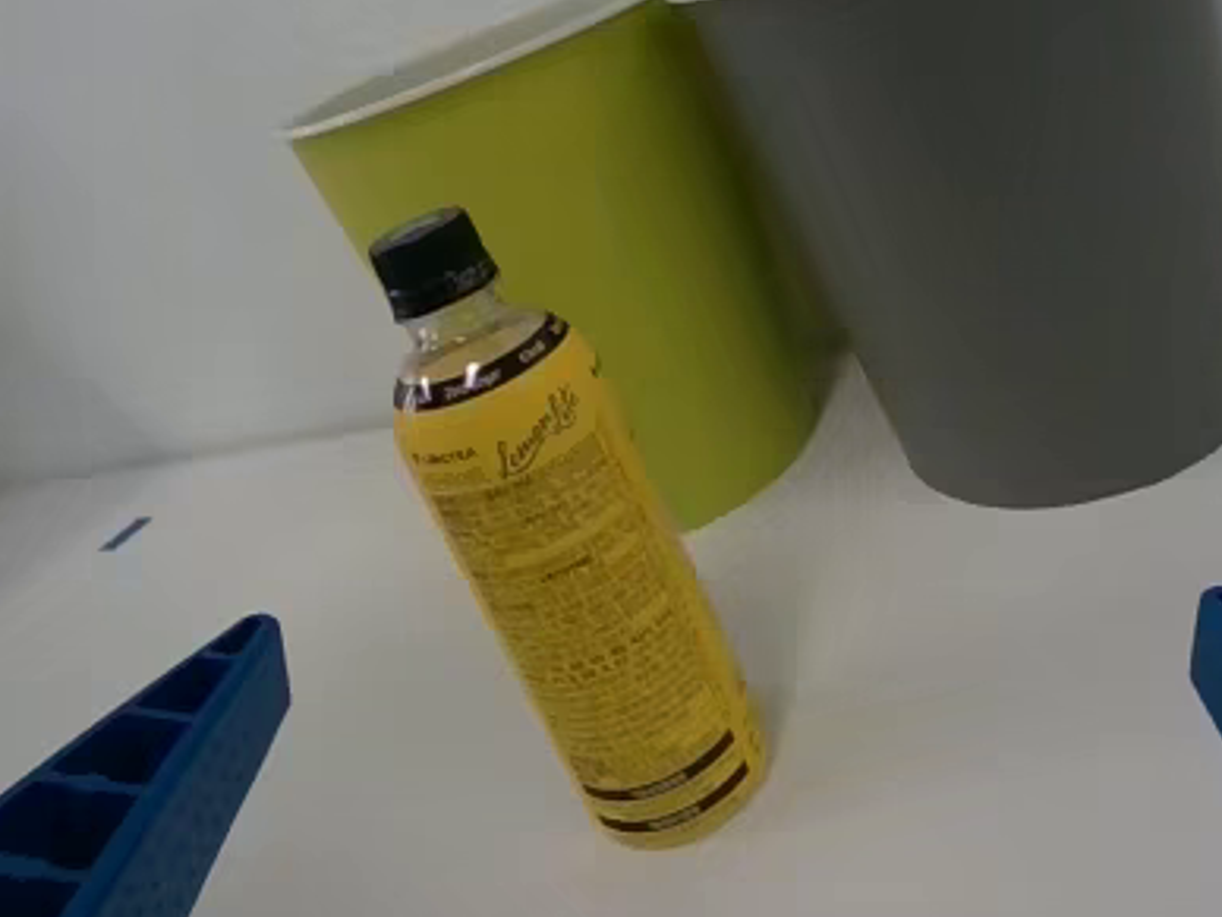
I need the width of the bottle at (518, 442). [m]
~0.059 meters.

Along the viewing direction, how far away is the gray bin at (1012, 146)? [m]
~0.411 meters.

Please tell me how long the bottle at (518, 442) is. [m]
~0.209 meters.

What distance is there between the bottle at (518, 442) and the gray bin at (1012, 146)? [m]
~0.190 meters.

